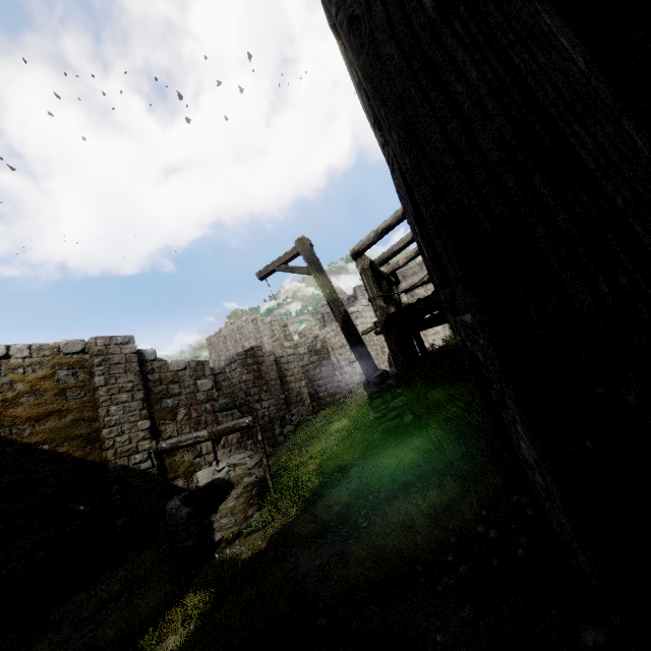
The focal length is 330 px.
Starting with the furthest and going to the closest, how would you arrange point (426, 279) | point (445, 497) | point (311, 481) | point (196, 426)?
point (426, 279) → point (196, 426) → point (311, 481) → point (445, 497)

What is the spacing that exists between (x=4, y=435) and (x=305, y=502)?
903 cm

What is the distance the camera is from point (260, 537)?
4957mm

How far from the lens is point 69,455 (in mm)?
9500

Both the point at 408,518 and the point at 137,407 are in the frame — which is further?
the point at 137,407

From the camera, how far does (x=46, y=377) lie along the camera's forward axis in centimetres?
974

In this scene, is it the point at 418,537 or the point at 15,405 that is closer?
the point at 418,537

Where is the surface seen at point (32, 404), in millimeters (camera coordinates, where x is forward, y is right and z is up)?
(9328, -8410, -2259)

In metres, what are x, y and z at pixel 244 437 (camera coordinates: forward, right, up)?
(13.62, -3.38, -4.70)

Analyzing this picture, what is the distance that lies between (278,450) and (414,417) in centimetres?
774

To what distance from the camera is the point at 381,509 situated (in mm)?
3725

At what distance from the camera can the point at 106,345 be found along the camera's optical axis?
428 inches

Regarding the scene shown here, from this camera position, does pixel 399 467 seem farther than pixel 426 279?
No

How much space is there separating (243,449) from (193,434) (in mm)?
7115

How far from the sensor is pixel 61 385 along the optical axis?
993 centimetres

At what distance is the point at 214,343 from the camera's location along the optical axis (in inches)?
1399

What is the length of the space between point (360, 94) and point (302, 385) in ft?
69.2

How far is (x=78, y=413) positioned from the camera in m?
9.98

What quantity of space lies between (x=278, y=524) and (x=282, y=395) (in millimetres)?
16709

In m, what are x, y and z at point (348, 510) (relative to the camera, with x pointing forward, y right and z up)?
(3.96, 0.28, -2.24)

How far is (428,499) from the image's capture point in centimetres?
289

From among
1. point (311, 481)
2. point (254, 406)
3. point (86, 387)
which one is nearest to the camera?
point (311, 481)

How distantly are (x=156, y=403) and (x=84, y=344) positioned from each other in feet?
9.84
